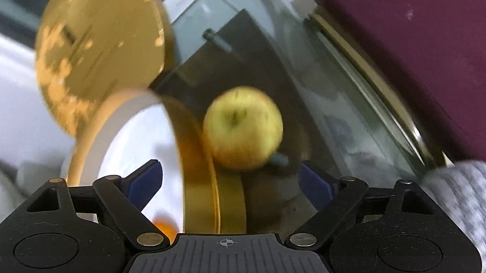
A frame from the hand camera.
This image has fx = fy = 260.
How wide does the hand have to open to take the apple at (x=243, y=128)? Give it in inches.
about 3.1in

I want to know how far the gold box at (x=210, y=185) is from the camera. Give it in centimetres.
about 23.6cm

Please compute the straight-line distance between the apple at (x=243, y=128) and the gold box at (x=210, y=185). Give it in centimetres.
about 6.3cm

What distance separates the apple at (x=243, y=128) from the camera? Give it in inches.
about 9.0in

